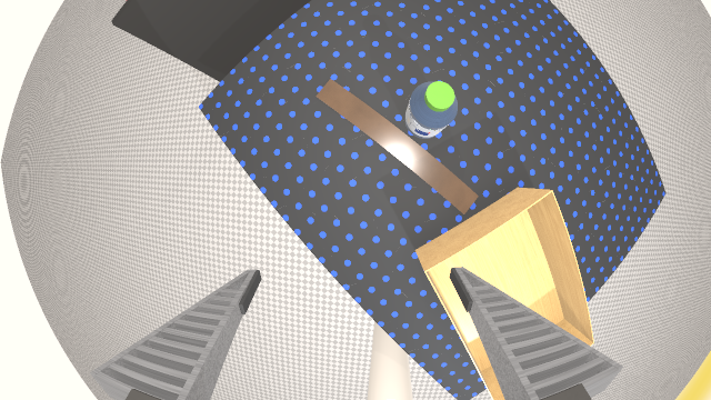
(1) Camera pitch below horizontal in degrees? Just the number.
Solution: 83
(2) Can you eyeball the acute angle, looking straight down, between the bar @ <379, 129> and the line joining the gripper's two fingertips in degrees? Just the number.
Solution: 39
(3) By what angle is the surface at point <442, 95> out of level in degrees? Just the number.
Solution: 0
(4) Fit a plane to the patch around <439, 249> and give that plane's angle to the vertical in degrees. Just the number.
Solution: 0
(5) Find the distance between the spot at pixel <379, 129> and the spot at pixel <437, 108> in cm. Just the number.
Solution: 13
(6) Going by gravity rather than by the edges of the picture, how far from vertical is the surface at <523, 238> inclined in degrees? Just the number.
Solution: 90
